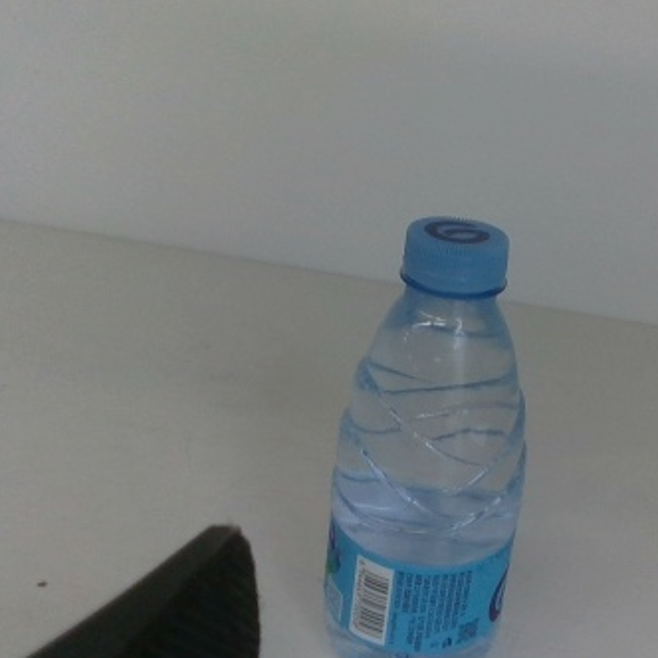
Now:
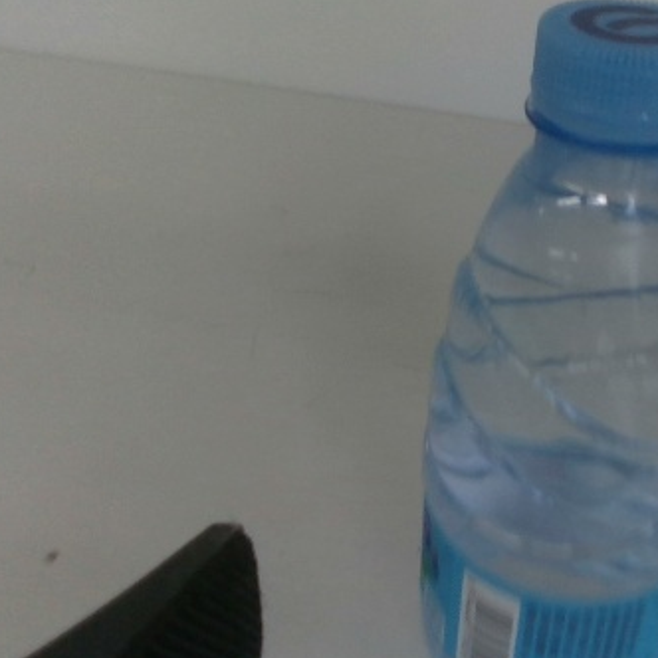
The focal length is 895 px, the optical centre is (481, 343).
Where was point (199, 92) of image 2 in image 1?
[128, 244]
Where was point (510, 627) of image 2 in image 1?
[386, 592]
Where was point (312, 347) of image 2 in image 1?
[232, 442]
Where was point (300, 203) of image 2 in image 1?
[218, 334]
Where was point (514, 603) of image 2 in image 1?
[390, 573]
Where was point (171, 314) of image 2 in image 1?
[117, 416]
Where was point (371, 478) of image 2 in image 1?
[282, 533]
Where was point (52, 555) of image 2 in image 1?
[42, 584]
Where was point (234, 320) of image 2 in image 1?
[169, 421]
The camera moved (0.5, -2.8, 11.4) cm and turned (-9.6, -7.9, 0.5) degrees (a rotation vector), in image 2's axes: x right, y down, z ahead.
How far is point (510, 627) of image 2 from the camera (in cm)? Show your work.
In image 1: (386, 592)
Lens distortion: small
Corrected for the turn = (386, 592) rotated by (9.6, 7.9, -0.5) degrees = (513, 435)
Shift in y = 435 - 627 = -192 px
Pixels from centre = 435 - 343 = 92 px
Depth = (focal length · move down - pixels from centre · move ahead) / shift = (895 · (-2.8) - 92 · 11.4) / (-192) = (-2506 - 1048.8) / (-192) = -3554.8 / (-192) = 18.5 cm
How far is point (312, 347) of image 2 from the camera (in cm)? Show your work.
In image 1: (232, 442)
Lens distortion: small
Corrected for the turn = (232, 442) rotated by (9.6, 7.9, -0.5) degrees = (362, 292)
Shift in y = 292 - 347 = -55 px
Pixels from centre = 292 - 343 = -51 px
Depth = (focal length · move down - pixels from centre · move ahead) / shift = (895 · (-2.8) - (-51) · 11.4) / (-55) = (-2506 - (-581.4)) / (-55) = -1924.6 / (-55) = 35.0 cm
